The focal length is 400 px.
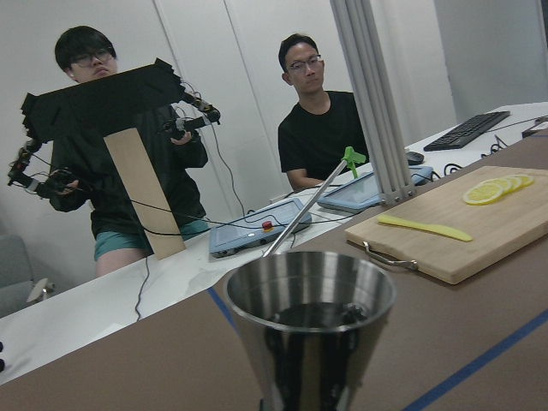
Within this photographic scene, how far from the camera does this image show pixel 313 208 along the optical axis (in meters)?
1.235

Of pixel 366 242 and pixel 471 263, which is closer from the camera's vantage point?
pixel 471 263

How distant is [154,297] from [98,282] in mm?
345

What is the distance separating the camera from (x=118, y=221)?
1481mm

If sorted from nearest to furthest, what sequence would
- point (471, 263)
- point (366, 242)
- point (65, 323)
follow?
point (471, 263) < point (366, 242) < point (65, 323)

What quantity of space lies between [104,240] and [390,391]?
4.285 ft

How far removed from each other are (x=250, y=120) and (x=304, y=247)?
2.057 m

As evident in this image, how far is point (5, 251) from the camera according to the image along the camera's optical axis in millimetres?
1935

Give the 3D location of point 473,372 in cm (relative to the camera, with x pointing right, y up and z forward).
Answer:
(16.8, -13.9, 33.5)

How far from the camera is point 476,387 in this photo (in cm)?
32.0

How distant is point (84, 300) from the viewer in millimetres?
1086

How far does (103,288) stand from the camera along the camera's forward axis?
113.6cm

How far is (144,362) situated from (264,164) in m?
2.258

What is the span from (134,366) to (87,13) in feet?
7.432

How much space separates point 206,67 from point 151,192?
1530mm

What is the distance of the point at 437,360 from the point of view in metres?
0.359

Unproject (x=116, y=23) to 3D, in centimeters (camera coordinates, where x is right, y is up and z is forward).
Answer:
(-89.1, 104.1, 224.5)

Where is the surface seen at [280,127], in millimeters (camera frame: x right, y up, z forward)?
(28, 378, 1865)

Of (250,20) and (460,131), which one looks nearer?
(460,131)

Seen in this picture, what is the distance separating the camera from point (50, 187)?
1.269 m

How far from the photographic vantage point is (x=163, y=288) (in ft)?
3.293

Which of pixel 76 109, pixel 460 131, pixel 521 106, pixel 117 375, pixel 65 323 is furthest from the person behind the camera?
pixel 521 106

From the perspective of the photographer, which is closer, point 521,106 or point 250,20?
point 521,106
